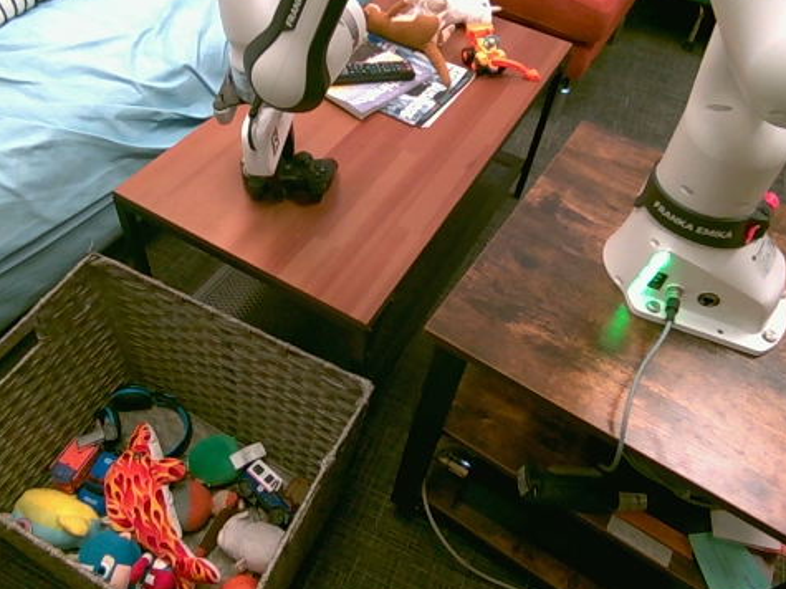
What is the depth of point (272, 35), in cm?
68.3
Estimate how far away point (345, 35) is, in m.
0.737
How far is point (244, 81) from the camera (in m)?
0.831
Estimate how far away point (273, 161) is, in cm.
86.4
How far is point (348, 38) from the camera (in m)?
0.743
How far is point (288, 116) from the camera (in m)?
0.921
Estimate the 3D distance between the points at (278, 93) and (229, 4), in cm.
13.7
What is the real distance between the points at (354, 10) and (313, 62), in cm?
12.1
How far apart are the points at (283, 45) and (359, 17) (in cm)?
13.4
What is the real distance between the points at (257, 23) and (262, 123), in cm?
12.2
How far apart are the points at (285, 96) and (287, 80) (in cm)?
2.1
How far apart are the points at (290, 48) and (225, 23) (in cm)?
14.7
